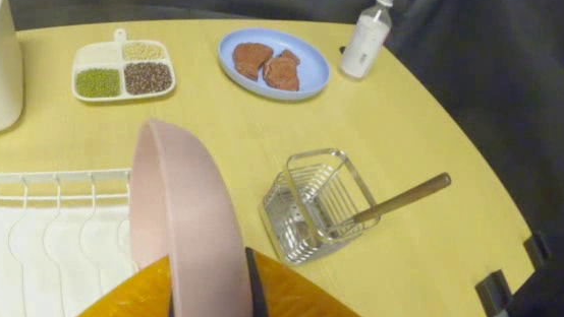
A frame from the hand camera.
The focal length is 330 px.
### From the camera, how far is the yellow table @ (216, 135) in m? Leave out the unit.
0.449

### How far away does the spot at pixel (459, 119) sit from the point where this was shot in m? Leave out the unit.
1.114

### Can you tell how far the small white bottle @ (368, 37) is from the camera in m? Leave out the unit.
0.571

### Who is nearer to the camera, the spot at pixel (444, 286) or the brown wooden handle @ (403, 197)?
brown wooden handle @ (403, 197)

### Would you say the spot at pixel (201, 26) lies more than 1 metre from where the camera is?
no

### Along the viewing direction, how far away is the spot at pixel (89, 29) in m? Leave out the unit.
0.521

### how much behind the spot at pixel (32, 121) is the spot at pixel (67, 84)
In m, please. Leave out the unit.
0.061

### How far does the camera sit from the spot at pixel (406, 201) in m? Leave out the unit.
0.268

